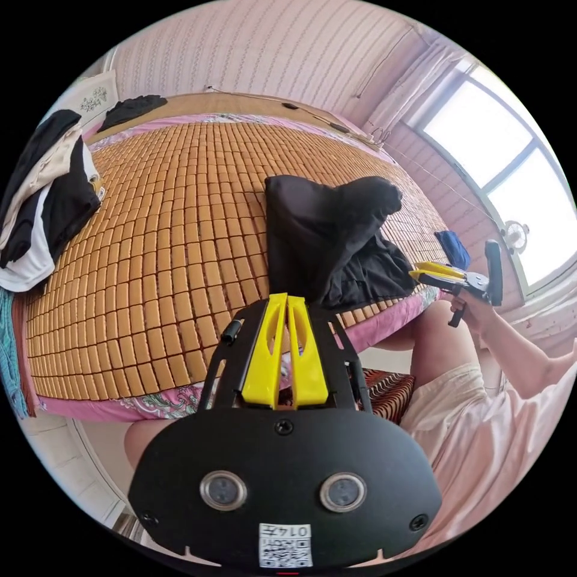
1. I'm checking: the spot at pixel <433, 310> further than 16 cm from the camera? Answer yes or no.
Yes.
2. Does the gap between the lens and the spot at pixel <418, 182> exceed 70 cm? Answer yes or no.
Yes.
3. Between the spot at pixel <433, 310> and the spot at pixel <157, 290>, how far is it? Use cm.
64.3 cm.
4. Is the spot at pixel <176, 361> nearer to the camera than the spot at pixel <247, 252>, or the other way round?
The spot at pixel <176, 361>.
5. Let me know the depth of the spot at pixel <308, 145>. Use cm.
50.5 cm.
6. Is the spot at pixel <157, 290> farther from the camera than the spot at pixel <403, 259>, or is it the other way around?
The spot at pixel <403, 259>.
